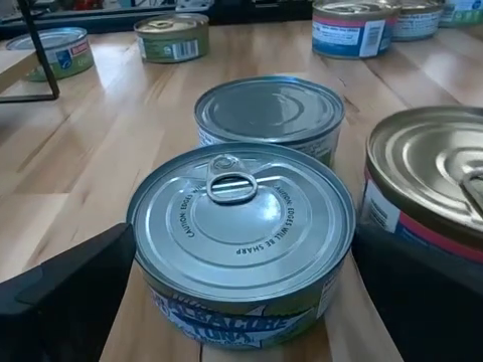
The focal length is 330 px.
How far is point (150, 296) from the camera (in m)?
0.132
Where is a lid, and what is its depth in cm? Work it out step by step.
Location: (274, 109)
Edges: (195, 110), (343, 110)
Size in the image = 343 − 195 = 148 px
Actual size ≈ 7.8 cm
Distance from the camera = focal length × actual size / size in the image = 330 × 7.8 / 148 = 17.4 cm
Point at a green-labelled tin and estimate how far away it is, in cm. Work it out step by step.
Location: (171, 34)
Edges: (137, 43), (208, 34)
Size in the image = √((208 − 137)² + (43 − 34)²) = 72 px
Actual size ≈ 7.6 cm
Distance from the camera = focal length × actual size / size in the image = 330 × 7.6 / 72 = 34.8 cm
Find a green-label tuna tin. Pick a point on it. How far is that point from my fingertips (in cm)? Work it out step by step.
Where the fingertips would meet: at (248, 240), depth ≈ 11.0 cm
Green-label tuna tin: at (240, 210), depth ≈ 11.5 cm
Ahead = object depth − fingertip depth = 11.5 − 11.0 = 0.5 cm
Right of the fingertips ≈ -0.2 cm
Down from the fingertips ≈ -1.0 cm
Total distance = √(ahead² + right² + down²) = √(0.5² + (-0.2)² + (-1.0)²) = 1.1 cm
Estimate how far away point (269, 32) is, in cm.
39.0
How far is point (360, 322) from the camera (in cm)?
11.9
